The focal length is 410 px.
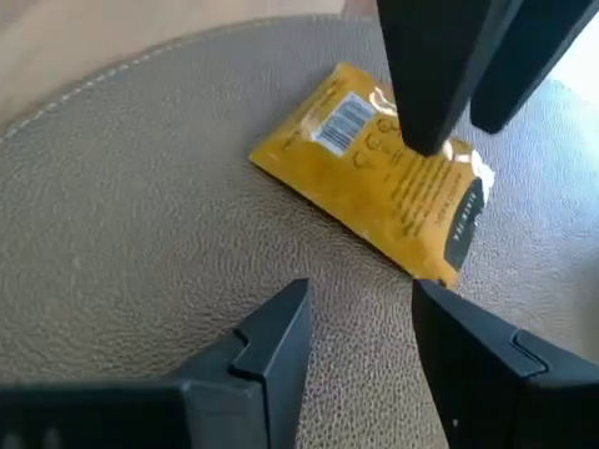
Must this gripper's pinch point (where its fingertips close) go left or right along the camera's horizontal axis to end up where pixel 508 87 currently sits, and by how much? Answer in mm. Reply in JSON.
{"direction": "right", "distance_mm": 49}

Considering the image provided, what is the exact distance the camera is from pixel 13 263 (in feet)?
0.319

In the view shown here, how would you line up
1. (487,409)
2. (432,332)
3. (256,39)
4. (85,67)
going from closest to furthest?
(487,409) → (432,332) → (85,67) → (256,39)

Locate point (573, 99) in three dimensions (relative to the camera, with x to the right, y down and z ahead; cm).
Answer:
(14.4, -6.6, 20.0)

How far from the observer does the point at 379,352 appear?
112mm

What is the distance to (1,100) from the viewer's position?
11.4 centimetres

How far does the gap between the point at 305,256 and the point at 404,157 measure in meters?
0.048

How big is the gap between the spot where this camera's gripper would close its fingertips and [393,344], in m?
0.019

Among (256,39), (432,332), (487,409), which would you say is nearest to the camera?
(487,409)

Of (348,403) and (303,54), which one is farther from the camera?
(303,54)

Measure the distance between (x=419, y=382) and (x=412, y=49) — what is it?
89 millimetres

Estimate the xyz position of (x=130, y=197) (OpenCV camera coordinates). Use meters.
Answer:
(-0.045, -0.007, 0.112)

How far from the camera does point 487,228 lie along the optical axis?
0.472ft

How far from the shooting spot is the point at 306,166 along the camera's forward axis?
12.5cm

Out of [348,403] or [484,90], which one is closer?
[348,403]

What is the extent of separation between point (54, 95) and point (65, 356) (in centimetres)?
7.3

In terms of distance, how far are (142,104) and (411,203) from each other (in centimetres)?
8.8

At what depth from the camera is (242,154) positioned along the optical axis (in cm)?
12.8

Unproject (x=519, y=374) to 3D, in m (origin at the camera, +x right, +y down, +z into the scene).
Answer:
(0.032, 0.022, 0.056)

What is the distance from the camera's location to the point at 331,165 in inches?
4.97

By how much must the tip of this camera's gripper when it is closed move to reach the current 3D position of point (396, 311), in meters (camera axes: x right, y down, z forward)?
(0.011, 0.007, 0.011)

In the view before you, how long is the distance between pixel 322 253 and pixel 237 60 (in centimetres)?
7.6

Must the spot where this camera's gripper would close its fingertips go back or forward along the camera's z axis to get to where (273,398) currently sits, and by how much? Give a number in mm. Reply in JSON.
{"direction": "back", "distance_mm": 44}

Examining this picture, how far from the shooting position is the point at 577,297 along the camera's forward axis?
0.142 metres

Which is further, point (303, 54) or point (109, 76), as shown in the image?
point (303, 54)

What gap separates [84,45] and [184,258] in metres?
0.077

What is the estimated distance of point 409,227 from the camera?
4.88 inches
